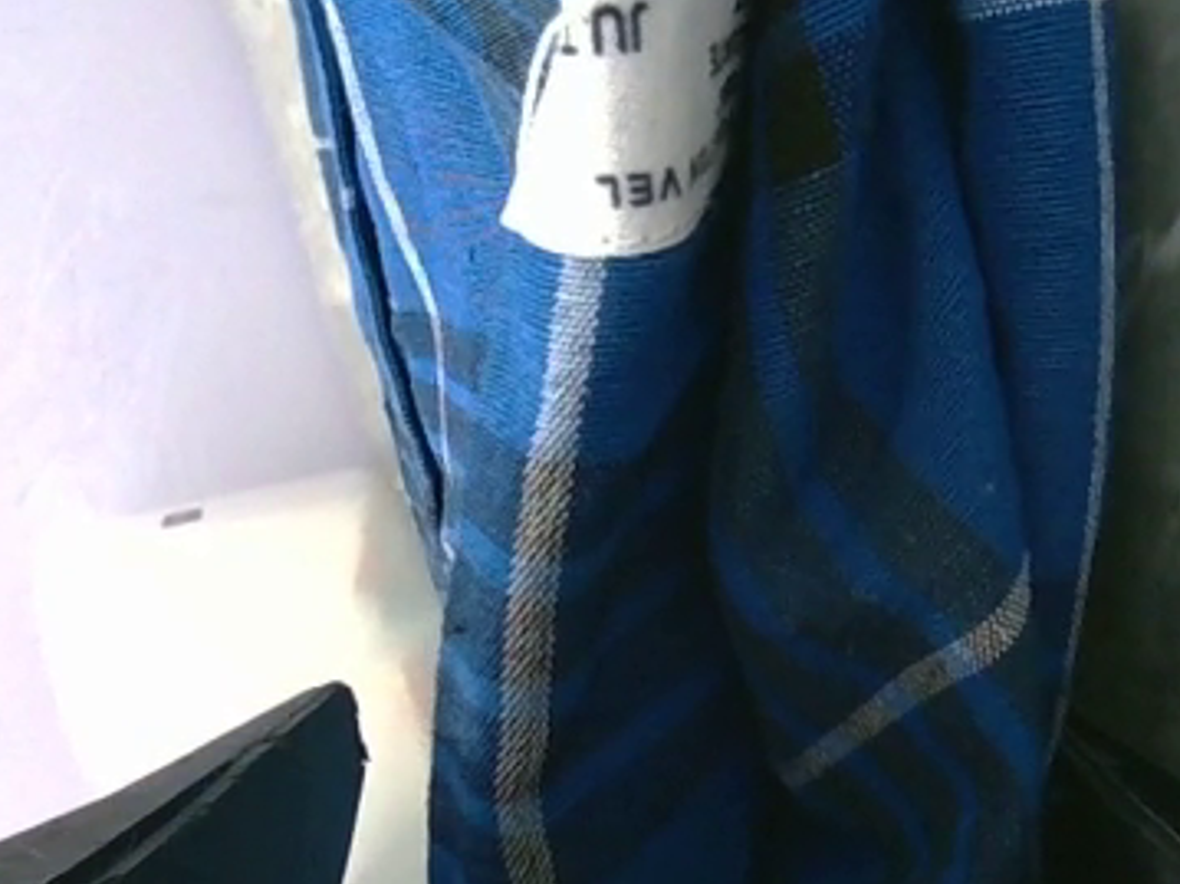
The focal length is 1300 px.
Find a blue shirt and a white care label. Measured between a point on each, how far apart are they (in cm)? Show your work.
Blue shirt: pixel (754, 445), depth ~ 9.5 cm
White care label: pixel (632, 93), depth ~ 8.3 cm
Offset across the image ~ 2.3 cm
Depth offset = 9.5 - 8.3 = 1.2 cm
Total distance = sqrt(offset across the image**2 + depth offset**2) = sqrt(2.3**2 + 1.2**2) = 2.6 cm
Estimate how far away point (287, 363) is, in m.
0.721
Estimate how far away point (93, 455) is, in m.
0.691
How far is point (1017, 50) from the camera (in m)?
0.090
